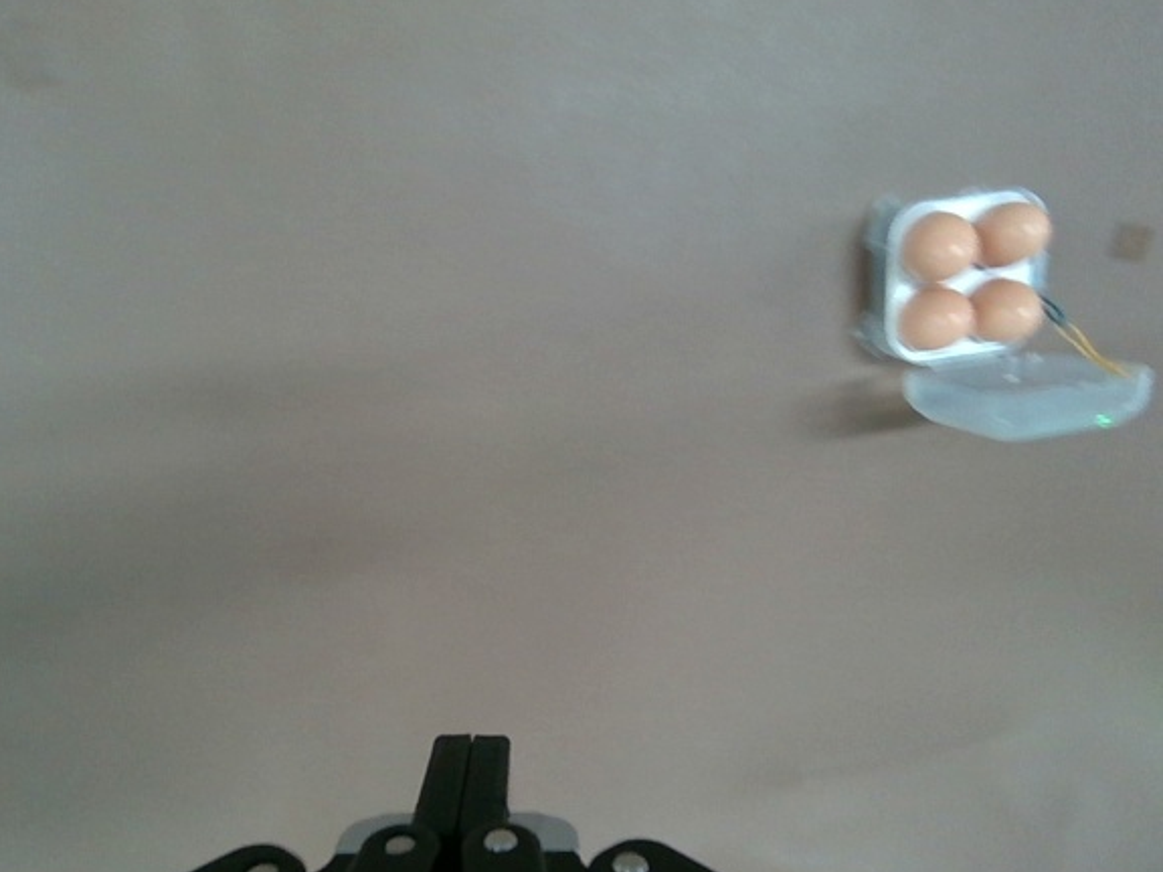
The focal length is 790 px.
how wide the brown egg located at x=935, y=318 is? Answer in a sentence.
Edge to edge, the brown egg located at x=935, y=318 spans 4.2 cm.
Tell me how far into the scene the brown egg located at x=935, y=318 sits, measured from the camera. Answer in a sentence.
The brown egg located at x=935, y=318 appears at a camera distance of 47.8 cm.
